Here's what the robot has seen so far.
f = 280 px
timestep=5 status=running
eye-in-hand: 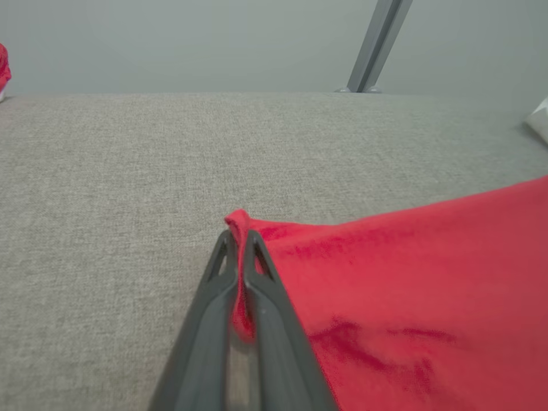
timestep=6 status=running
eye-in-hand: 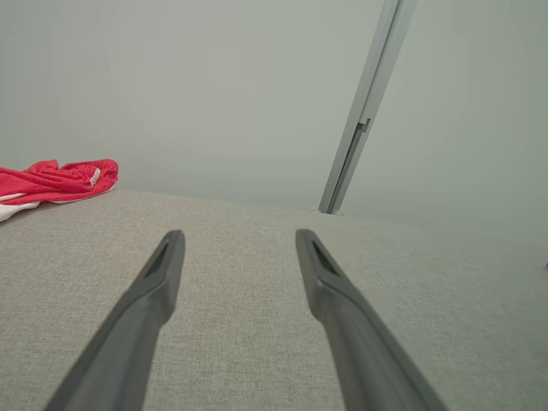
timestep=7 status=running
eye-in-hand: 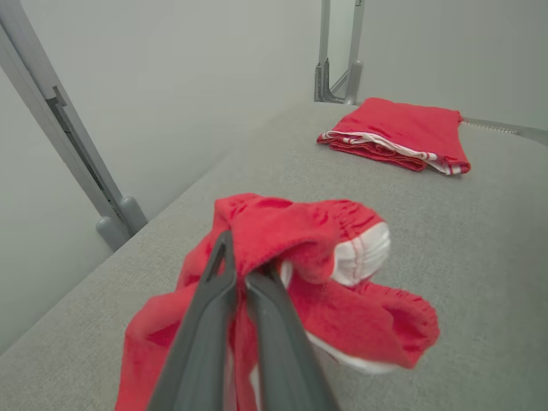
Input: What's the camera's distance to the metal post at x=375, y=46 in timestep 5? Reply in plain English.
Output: The camera sees the metal post at x=375, y=46 in timestep 5 at a depth of 54.7 centimetres.
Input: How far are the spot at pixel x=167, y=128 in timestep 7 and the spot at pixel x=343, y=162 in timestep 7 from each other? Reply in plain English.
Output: A straight line from the spot at pixel x=167, y=128 in timestep 7 to the spot at pixel x=343, y=162 in timestep 7 would be 44.1 centimetres long.
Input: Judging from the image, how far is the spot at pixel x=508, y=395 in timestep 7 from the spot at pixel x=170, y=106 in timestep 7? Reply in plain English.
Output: The distance of the spot at pixel x=508, y=395 in timestep 7 from the spot at pixel x=170, y=106 in timestep 7 is about 74.6 centimetres.
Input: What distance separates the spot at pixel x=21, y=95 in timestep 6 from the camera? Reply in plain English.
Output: The spot at pixel x=21, y=95 in timestep 6 appears at a camera distance of 57.7 centimetres.
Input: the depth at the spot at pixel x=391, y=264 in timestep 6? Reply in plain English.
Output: The estimated depth of the spot at pixel x=391, y=264 in timestep 6 from the camera is 36.8 centimetres.
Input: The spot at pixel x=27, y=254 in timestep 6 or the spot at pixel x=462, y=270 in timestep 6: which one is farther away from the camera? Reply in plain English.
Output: Between the spot at pixel x=462, y=270 in timestep 6 and the spot at pixel x=27, y=254 in timestep 6, the one that lies farther from the camera is the spot at pixel x=462, y=270 in timestep 6.
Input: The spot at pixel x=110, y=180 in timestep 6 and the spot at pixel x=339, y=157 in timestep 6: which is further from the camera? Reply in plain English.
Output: Depth comparison of the spot at pixel x=110, y=180 in timestep 6 and the spot at pixel x=339, y=157 in timestep 6: the farther is the spot at pixel x=339, y=157 in timestep 6.
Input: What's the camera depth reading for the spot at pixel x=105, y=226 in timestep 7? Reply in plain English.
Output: The distance from the camera to the spot at pixel x=105, y=226 in timestep 7 is 60.2 centimetres.
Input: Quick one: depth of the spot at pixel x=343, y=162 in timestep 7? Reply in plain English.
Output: Seen from the camera, the spot at pixel x=343, y=162 in timestep 7 lies at a depth of 50.6 centimetres.
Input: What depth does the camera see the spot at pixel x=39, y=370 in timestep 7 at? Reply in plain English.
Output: The estimated depth of the spot at pixel x=39, y=370 in timestep 7 from the camera is 24.5 centimetres.
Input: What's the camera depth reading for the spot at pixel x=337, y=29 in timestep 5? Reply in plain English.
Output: Looking through the camera, the spot at pixel x=337, y=29 in timestep 5 is about 50.1 centimetres away.
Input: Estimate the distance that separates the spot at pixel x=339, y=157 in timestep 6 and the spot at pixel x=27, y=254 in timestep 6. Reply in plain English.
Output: As the crow flies, the spot at pixel x=339, y=157 in timestep 6 to the spot at pixel x=27, y=254 in timestep 6 is 68.0 centimetres.
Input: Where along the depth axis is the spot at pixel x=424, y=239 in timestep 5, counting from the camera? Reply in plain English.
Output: The distance from the camera to the spot at pixel x=424, y=239 in timestep 5 comes out to 14.5 centimetres.
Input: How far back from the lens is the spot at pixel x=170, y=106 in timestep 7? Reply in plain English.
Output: The camera sees the spot at pixel x=170, y=106 in timestep 7 at a depth of 67.5 centimetres.
